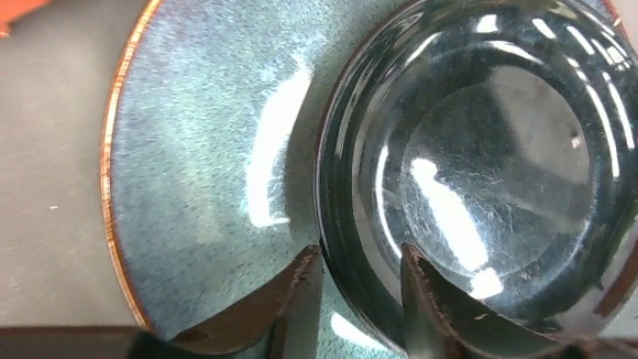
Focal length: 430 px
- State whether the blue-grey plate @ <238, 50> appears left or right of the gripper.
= left
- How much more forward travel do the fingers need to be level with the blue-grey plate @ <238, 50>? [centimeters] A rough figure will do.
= 5
